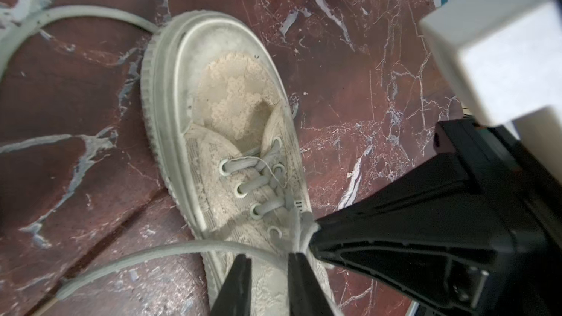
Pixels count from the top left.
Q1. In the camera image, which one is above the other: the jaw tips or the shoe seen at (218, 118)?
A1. The shoe seen at (218, 118).

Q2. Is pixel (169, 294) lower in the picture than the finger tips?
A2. Yes.

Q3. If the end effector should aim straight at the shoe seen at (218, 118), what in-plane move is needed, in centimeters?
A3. Left: 3 centimetres, up: 2 centimetres.

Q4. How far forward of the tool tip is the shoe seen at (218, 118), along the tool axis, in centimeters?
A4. 8 centimetres.

